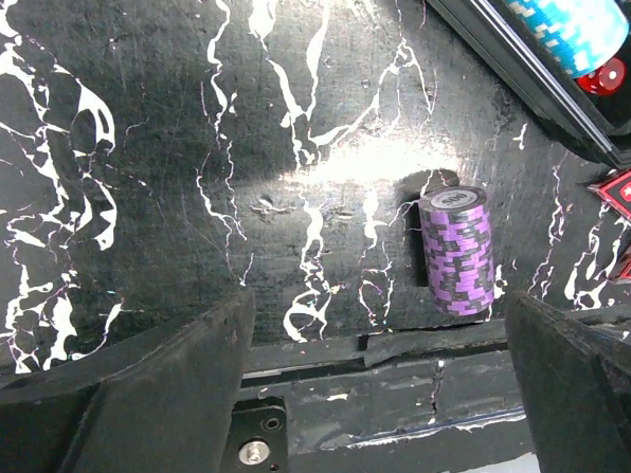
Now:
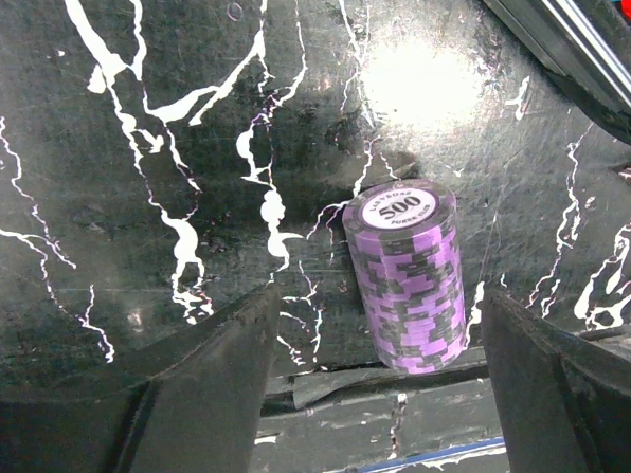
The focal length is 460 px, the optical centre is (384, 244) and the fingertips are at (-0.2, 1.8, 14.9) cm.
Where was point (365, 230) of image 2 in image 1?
[436, 209]
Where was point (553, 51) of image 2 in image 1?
[543, 105]
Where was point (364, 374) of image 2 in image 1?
[413, 343]
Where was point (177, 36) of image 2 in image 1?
[332, 96]
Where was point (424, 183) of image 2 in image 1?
[465, 187]
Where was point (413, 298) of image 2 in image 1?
[465, 254]
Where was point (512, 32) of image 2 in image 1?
[518, 96]
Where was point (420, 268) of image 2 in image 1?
[471, 232]
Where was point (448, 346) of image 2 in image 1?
[485, 294]
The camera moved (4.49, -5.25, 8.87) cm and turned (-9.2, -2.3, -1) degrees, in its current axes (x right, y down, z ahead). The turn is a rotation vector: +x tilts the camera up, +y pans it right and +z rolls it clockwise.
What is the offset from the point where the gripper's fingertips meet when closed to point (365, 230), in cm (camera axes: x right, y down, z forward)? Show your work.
In image 1: (436, 209)
Lens distortion: small
With the camera's turn undone = (436, 209) rotated by (9.2, 2.3, 1) degrees = (458, 134)
Shift in y = 134 − 230 = -96 px
Pixels from centre = 134 − 244 = -110 px
Depth = (focal length × move down − pixels from centre × move ahead) / shift = (460 × (-5.25) − (-110) × 8.87) / (-96) = (-2415 − (-975.7)) / (-96) = -1439.3 / (-96) = 15.0 cm
Right of the camera = (x − centre x) × depth / focal length = (365 − 384) × 15.0 / 460 = -0.6 cm
Down from the camera = (y − centre y) × depth / focal length = (230 − 244) × 15.0 / 460 = -0.5 cm
From the fingertips = (right, down, depth) − fingertips = (-0.6, -0.5, 15.0) − (-0.2, 1.8, 14.9) = (-0.4, -2.3, 0.1) cm
Would the fingertips close on that exact spot? no
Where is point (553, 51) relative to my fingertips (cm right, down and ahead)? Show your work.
In image 1: (543, 105)
Lens distortion: small
With the camera's turn undone = (543, 105) rotated by (9.2, 2.3, 1) degrees = (579, 20)
Shift in y = 20 − 51 = -31 px
Pixels from centre = 20 − 244 = -224 px
Depth = (focal length × move down − pixels from centre × move ahead) / shift = (460 × (-5.25) − (-224) × 8.87) / (-31) = (-2415 − (-1986.88)) / (-31) = -428.12 / (-31) = 13.8 cm
Right of the camera = (x − centre x) × depth / focal length = (553 − 384) × 13.8 / 460 = 5.1 cm
Down from the camera = (y − centre y) × depth / focal length = (51 − 244) × 13.8 / 460 = -5.8 cm
From the fingertips = (right, down, depth) − fingertips = (5.1, -5.8, 13.8) − (-0.2, 1.8, 14.9) = (5.3, -7.6, -1.1) cm
Would the fingertips close on that exact spot? no
